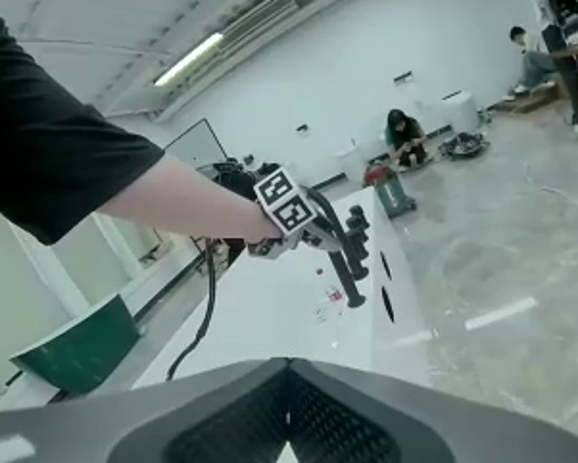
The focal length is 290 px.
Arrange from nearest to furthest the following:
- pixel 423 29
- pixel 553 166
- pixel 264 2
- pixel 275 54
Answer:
pixel 553 166 < pixel 264 2 < pixel 423 29 < pixel 275 54

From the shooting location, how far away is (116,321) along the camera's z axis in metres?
2.740

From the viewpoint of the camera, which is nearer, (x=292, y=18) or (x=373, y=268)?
(x=373, y=268)

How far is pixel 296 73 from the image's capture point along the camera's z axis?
428.2 centimetres

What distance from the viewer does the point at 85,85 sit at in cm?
312.1

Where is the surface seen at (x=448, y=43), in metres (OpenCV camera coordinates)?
(2.399, -2.819, 3.511)

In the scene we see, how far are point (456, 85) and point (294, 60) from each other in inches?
101.59

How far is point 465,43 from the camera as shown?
11.246 feet

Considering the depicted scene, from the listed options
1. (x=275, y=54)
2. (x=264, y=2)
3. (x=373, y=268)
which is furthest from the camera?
(x=275, y=54)

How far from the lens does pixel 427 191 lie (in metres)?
2.547

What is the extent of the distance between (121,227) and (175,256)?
95.5 centimetres

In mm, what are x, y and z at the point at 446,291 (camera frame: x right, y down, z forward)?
(776, 302, 1315)

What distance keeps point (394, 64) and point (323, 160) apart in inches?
76.08

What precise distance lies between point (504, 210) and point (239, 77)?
445.9cm

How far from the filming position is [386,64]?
3.907 metres

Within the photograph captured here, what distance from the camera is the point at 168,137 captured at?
5.148 m

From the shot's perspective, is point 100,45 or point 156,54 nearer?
point 100,45

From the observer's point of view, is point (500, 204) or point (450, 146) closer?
point (500, 204)

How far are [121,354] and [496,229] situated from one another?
3433mm

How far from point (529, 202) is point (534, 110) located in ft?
8.178

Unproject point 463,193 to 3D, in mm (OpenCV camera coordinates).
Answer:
(1411, -299, 2104)

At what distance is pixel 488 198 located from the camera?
71.12 inches

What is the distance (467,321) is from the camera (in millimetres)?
1079
